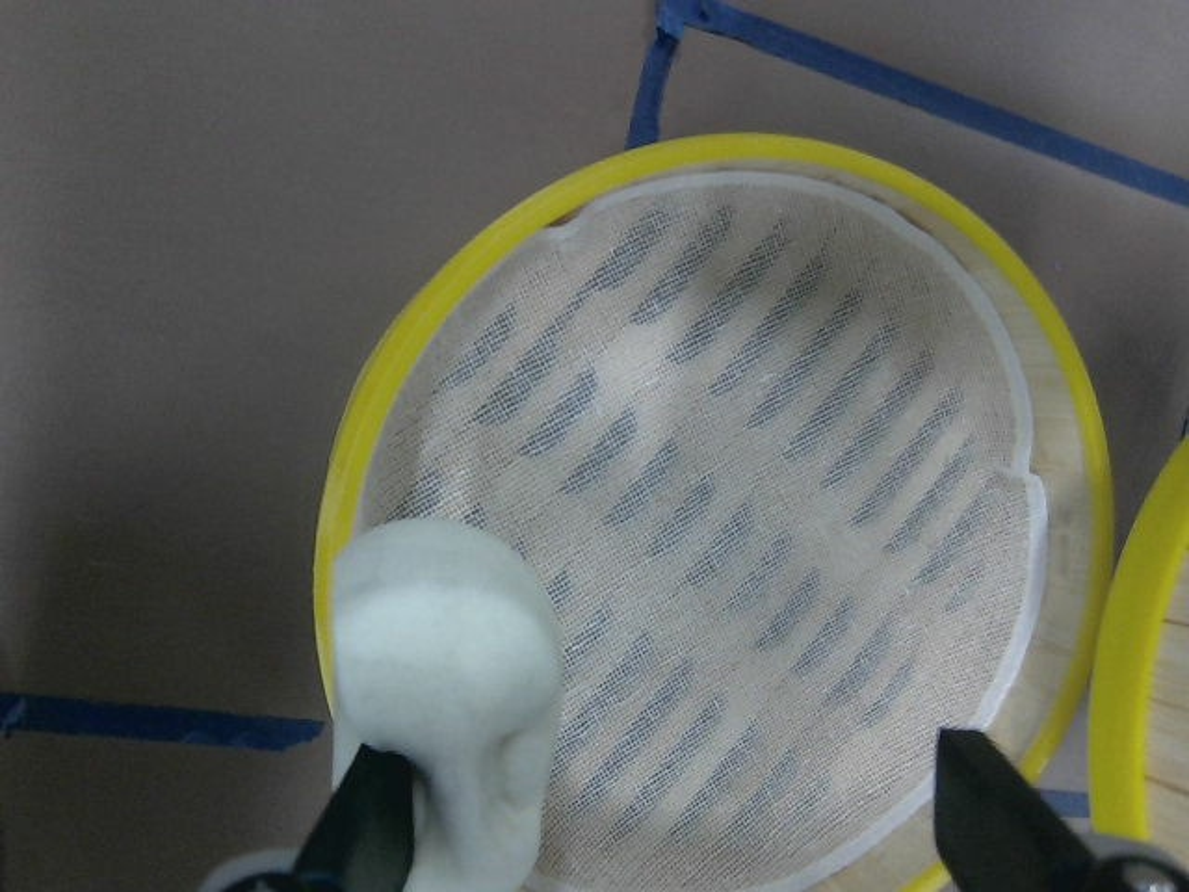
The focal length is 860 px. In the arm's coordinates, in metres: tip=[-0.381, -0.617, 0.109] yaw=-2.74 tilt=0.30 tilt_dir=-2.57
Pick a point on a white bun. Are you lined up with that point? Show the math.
White bun: pixel (446, 686)
Spot straight below the gripper: (556, 634)
Error right in the image ≈ -0.040 m
Error up in the image ≈ 0.017 m (measured in the arm's xy plane; from this camera angle, the point appears below the landing spot)
Image right, in the arm's axes = (cos(yaw), sin(yaw)) = (cos(-2.74), sin(-2.74)) = (-0.920, -0.391)
Image up, in the arm's axes = (-sin(yaw), cos(yaw)) = (0.391, -0.920)
Move = error right × image right + error up × image up = -0.040 × (-0.920, -0.391) + 0.017 × (0.391, -0.920) = (0.043, 0.000) m
New position = tip + move = (-0.381, -0.617) + (0.043, 0.000) = (-0.338, -0.617) m
Length of the move = √(0.043² + 0.000²) = 0.043 m
Lined up (within 0.02 m)? 0.043 ≥ 0.02, so no
